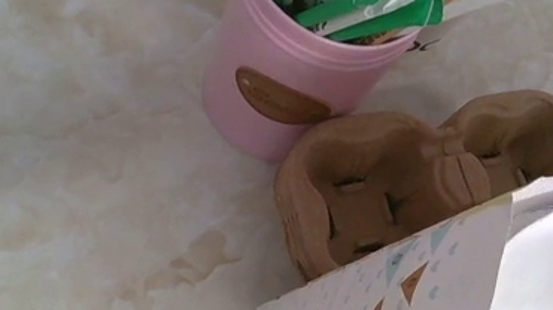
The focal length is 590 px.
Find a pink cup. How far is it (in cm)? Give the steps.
Location: (279, 78)
Edge pixels: (218, 37), (356, 105)
Size in the image = sqrt((356 - 218)^2 + (105 - 37)^2) = 154 px
True size: about 8.9 cm
Depth = focal length * true size / size in the image = 590 * 8.9 / 154 = 34.1 cm
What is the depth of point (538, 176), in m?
0.412
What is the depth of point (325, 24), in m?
0.264
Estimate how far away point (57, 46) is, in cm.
40.2
